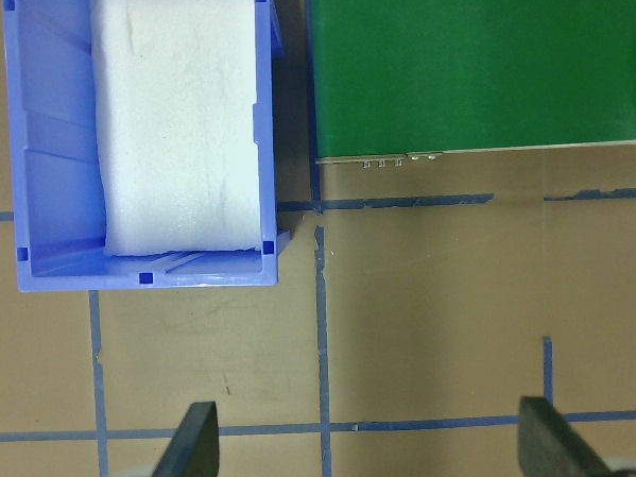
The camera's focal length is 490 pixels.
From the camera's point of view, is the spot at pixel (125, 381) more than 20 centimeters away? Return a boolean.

True

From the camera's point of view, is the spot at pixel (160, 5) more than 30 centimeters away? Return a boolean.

True

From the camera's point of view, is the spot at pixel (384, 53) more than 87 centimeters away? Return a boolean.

False

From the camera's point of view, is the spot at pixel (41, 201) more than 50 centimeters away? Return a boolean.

False

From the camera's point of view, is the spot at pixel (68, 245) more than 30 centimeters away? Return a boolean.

True

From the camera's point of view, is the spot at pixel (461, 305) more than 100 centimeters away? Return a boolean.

False

